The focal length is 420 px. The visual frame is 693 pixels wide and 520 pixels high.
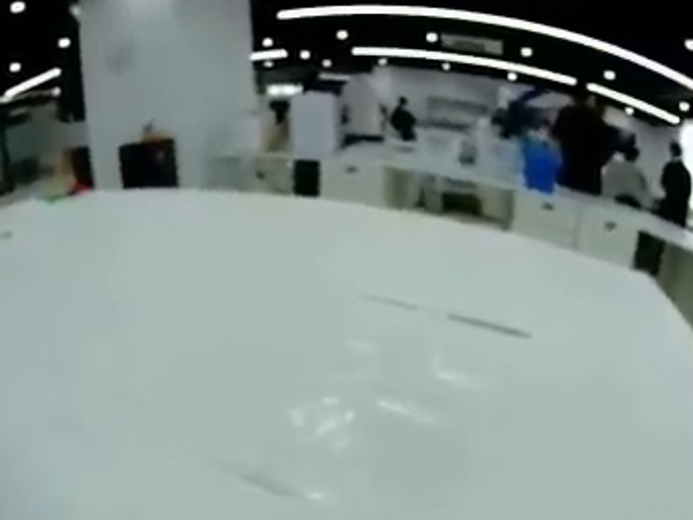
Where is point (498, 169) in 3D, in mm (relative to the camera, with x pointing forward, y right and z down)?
(2568, 1006, -613)

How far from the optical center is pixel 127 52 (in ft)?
7.518

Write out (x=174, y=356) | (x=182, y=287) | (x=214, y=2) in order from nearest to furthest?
(x=174, y=356) → (x=182, y=287) → (x=214, y=2)

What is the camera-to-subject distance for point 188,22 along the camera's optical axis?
8.502 feet

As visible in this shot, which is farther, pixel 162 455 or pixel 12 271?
pixel 12 271

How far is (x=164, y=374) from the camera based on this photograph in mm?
405

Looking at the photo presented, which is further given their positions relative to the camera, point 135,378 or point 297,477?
point 135,378

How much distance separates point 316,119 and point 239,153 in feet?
1.841

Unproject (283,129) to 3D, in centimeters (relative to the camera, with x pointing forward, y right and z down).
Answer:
(259.1, -36.5, -84.8)

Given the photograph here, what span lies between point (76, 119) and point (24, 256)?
257.4 centimetres

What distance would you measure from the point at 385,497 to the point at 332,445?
70 mm

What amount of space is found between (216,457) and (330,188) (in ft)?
7.339

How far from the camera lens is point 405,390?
410mm

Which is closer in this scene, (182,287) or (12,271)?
(182,287)

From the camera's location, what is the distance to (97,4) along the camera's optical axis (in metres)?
2.201

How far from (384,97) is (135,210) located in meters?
4.539

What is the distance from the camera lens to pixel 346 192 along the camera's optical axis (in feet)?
8.040

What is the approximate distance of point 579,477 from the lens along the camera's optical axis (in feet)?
0.981

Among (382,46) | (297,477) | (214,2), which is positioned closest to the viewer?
(297,477)

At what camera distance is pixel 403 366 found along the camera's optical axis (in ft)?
1.491

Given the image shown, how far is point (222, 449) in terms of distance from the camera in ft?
1.010

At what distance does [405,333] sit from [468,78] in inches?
212.59

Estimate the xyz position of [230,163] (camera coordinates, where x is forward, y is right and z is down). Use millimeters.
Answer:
(2740, -760, -681)
